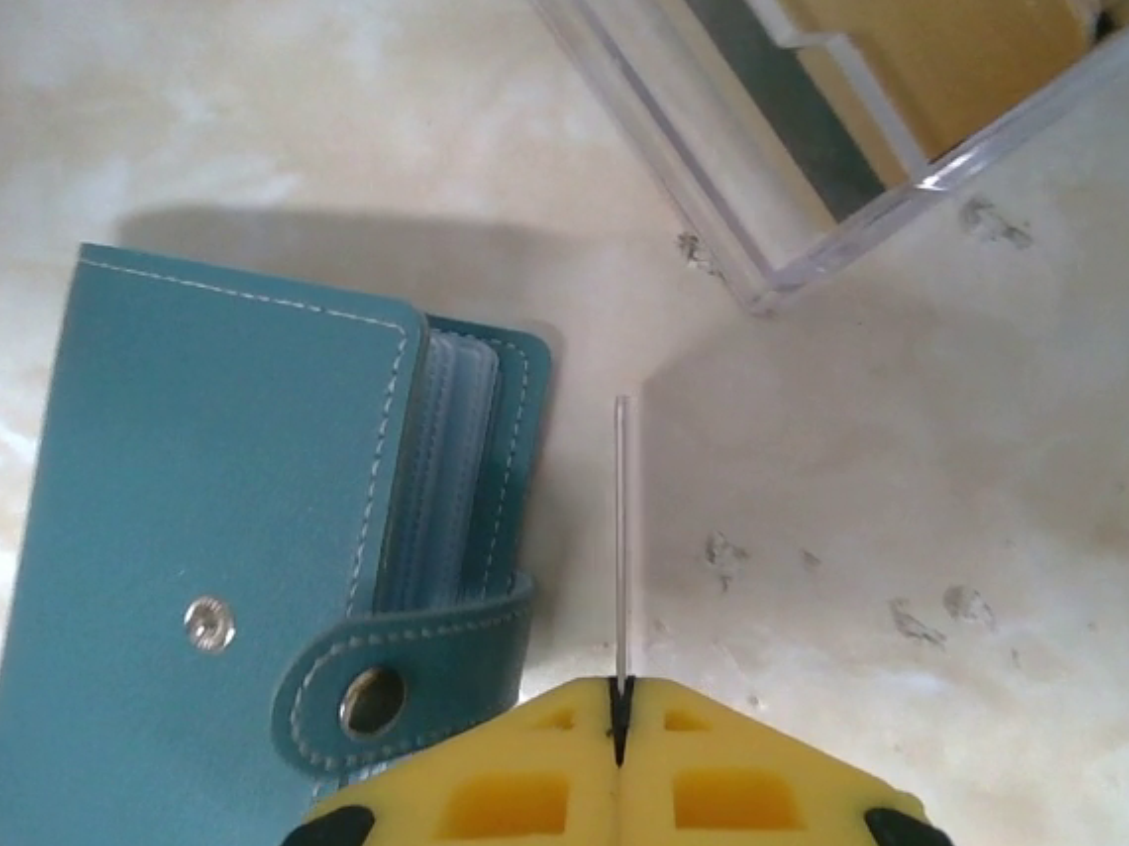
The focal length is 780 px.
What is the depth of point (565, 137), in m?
0.141
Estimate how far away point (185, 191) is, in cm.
14.0
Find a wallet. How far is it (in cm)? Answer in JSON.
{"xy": [272, 593], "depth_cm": 11.0}
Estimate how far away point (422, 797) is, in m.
0.066
